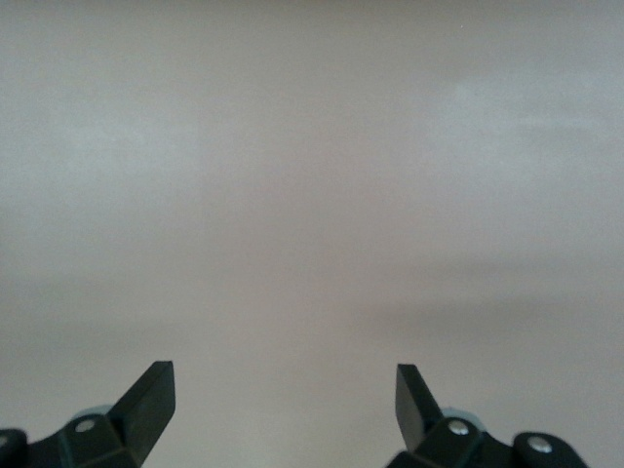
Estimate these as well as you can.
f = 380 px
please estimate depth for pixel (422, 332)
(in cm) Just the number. 55.0
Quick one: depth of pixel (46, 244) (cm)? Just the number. 52.6
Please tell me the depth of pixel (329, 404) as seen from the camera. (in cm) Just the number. 56.2
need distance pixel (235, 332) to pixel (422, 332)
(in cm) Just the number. 27.2
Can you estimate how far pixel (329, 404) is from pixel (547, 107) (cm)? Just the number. 52.4
